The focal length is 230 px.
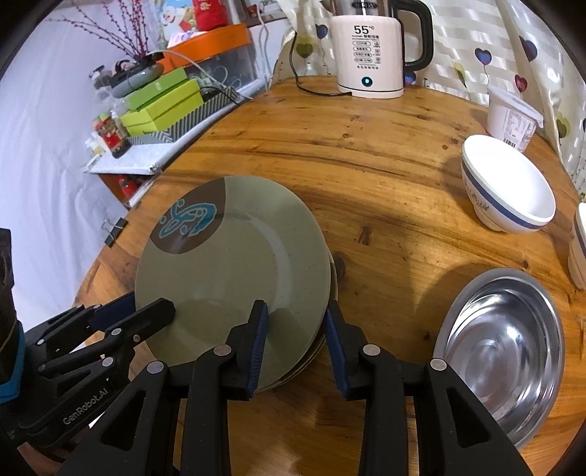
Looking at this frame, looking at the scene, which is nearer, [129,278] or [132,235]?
[129,278]

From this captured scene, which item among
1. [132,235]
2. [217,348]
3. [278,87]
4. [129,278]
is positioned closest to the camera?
[217,348]

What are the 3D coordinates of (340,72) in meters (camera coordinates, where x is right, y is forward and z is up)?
(0.095, 0.342, 0.354)

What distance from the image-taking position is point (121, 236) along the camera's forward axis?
261mm

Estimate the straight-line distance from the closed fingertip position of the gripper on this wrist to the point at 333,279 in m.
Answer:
0.03

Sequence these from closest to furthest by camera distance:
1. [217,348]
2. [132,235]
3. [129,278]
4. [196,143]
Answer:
[217,348] < [129,278] < [132,235] < [196,143]

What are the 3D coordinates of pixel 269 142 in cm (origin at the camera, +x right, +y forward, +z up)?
(-3.3, 29.4, 15.0)

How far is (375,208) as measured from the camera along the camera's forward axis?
196mm

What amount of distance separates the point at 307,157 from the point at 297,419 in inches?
10.38

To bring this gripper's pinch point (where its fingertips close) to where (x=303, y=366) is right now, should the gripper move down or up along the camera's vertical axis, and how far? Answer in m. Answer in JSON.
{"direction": "down", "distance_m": 0.032}

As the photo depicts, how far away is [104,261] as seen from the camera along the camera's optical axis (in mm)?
242

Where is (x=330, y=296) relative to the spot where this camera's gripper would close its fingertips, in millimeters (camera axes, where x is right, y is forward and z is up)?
(20, -6, 9)

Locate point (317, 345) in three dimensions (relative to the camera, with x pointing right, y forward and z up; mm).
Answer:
(14, 117, -54)

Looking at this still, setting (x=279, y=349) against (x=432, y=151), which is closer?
(x=279, y=349)

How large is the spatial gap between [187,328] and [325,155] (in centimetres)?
23.4

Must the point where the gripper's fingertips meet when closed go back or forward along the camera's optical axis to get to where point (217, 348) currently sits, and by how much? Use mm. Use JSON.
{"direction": "back", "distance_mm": 52}

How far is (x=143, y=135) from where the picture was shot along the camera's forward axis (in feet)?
1.39

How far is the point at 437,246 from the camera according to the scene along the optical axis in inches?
6.41

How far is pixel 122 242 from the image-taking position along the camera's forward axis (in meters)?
0.25

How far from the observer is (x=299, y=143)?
0.914ft

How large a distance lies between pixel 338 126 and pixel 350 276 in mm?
238

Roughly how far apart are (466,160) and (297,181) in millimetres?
172

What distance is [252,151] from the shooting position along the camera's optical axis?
29.1 centimetres

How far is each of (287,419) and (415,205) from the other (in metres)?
0.21

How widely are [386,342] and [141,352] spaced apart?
209 mm

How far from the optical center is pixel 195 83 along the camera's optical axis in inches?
15.47
